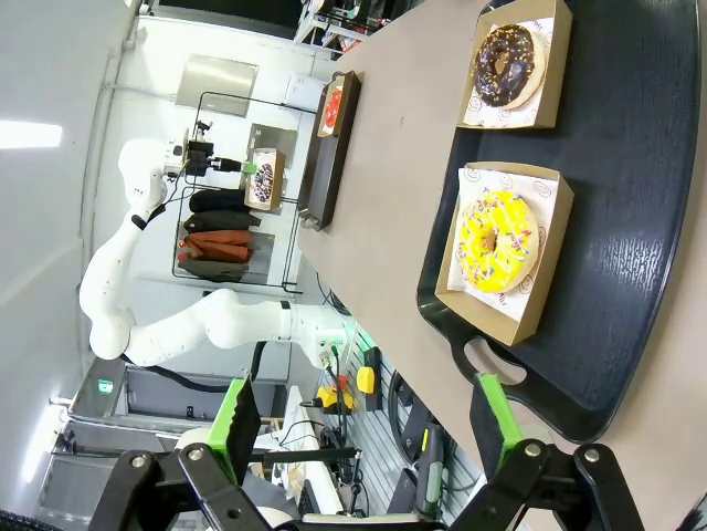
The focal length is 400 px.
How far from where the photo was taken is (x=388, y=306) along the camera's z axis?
0.603 m

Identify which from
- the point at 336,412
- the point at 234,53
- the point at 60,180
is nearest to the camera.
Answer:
the point at 336,412

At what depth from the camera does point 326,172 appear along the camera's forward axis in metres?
0.995

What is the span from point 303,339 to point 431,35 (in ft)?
2.680

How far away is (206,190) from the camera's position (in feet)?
12.782

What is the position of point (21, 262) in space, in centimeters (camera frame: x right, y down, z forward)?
(-243.4, -9.4, 220.8)

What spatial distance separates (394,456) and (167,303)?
4.111 metres

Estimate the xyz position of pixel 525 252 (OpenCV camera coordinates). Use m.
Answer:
(0.139, -0.019, 0.305)

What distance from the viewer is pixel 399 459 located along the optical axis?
781 millimetres

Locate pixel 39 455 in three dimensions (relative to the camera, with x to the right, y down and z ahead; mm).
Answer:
(-2661, 1516, 2375)

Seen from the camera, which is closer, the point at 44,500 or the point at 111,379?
the point at 44,500

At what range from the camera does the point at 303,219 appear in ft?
3.704

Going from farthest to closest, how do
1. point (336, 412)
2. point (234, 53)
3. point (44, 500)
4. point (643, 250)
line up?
point (234, 53) → point (44, 500) → point (336, 412) → point (643, 250)

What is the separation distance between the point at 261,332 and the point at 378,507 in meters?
0.542

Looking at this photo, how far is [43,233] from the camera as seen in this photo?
2539mm

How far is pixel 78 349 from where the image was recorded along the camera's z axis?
3.663m

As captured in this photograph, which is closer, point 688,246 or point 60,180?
point 688,246

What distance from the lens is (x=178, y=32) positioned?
11.397 feet

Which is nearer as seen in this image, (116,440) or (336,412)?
(336,412)

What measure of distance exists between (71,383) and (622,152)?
4.669 metres

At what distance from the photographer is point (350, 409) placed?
1036 millimetres

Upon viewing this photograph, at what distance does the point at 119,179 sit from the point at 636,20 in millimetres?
4478

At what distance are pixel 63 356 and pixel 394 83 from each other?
4063 millimetres
